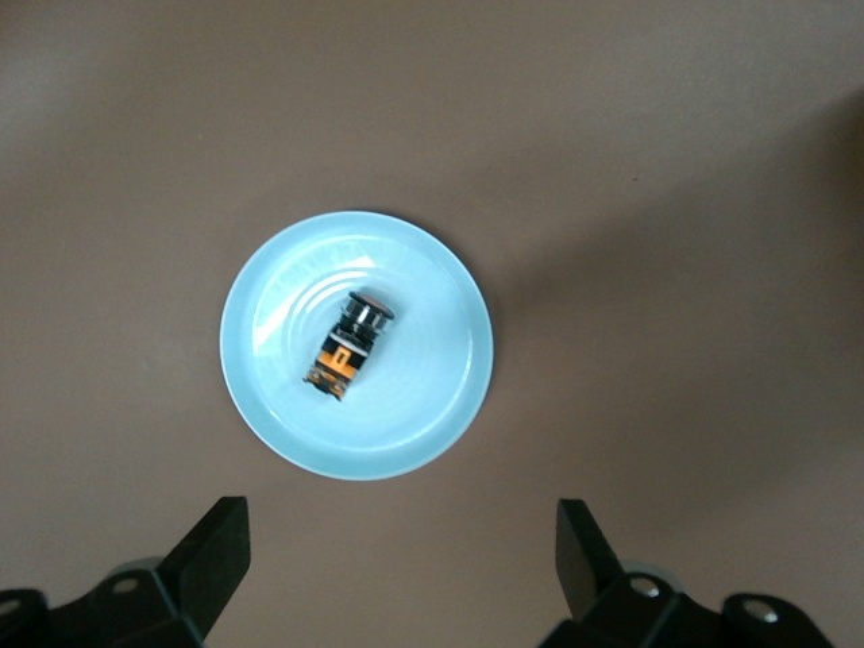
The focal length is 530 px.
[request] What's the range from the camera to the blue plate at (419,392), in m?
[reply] It's about 0.371 m away.
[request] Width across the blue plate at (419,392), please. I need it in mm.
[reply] 184 mm or so.
